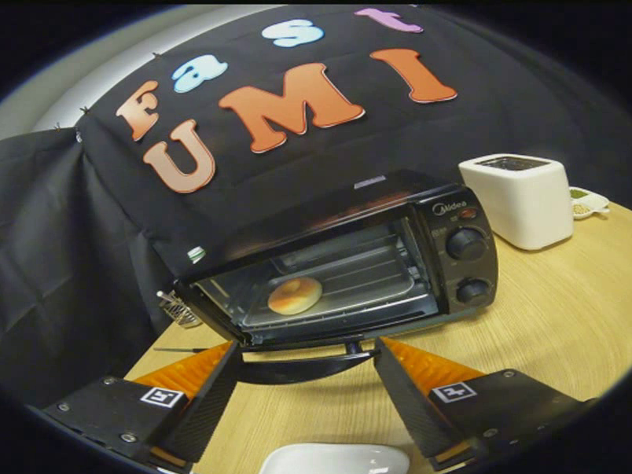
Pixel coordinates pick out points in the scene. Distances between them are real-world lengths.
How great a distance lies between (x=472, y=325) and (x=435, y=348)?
5.7 cm

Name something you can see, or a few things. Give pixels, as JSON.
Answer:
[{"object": "oven", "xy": [347, 270]}]

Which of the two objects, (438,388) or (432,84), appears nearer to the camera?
(438,388)

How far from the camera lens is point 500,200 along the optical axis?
0.331m

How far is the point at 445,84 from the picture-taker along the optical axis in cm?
50.6

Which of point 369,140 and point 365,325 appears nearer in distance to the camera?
point 365,325

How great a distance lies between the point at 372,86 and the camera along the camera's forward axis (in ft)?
1.792

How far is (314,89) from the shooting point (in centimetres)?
56.8

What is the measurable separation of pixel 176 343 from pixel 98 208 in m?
0.768

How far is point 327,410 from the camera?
22.0 centimetres

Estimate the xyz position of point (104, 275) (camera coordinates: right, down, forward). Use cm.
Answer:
(-86.9, 16.6, 75.2)

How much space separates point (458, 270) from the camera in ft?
0.719

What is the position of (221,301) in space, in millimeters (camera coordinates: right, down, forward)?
(-140, 108, 344)

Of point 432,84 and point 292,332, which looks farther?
point 432,84

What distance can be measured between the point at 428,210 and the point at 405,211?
23mm

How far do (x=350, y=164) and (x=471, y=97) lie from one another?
17.97 inches

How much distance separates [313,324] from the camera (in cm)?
31.4

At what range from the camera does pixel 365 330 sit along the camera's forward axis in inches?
10.85
